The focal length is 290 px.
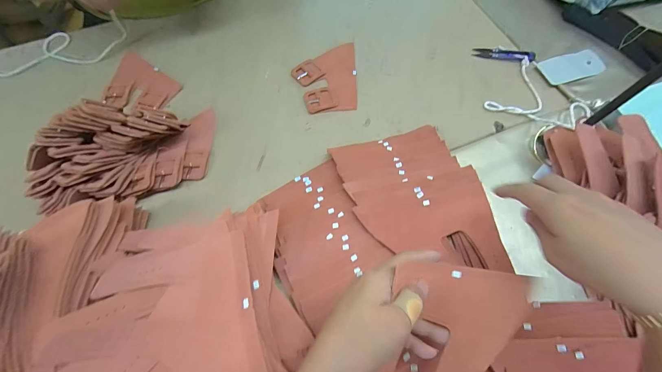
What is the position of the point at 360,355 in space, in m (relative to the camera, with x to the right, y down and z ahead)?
(0.021, 0.120, 0.207)

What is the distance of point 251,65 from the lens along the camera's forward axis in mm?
537

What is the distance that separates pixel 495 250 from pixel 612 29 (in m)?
0.48

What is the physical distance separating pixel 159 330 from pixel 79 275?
0.10 m

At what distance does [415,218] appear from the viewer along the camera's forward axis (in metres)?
0.37

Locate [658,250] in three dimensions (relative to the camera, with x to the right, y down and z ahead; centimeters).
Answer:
(19.9, 3.9, 17.9)

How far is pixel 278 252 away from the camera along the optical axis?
1.211 feet

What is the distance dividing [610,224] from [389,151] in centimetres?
26.6

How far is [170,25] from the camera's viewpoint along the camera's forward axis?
595 millimetres

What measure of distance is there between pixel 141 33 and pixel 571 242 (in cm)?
73.5

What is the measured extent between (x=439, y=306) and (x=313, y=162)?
26.7 cm

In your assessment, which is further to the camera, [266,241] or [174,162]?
[174,162]

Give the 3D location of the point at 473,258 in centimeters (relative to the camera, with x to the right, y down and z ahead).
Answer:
(17.4, 8.8, 35.8)

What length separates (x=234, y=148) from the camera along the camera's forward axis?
458 millimetres

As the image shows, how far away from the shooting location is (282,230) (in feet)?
1.25

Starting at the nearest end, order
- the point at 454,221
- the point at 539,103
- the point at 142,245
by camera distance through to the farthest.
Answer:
the point at 142,245 → the point at 454,221 → the point at 539,103

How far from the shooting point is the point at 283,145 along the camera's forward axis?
463mm

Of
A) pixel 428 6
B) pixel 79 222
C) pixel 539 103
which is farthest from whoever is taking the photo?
pixel 428 6

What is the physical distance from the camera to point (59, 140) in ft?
1.25

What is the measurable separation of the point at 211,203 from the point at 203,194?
0.02 m

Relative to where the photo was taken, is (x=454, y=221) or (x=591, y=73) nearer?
(x=454, y=221)

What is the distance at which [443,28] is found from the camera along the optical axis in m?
0.55

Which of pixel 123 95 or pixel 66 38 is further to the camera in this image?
pixel 66 38
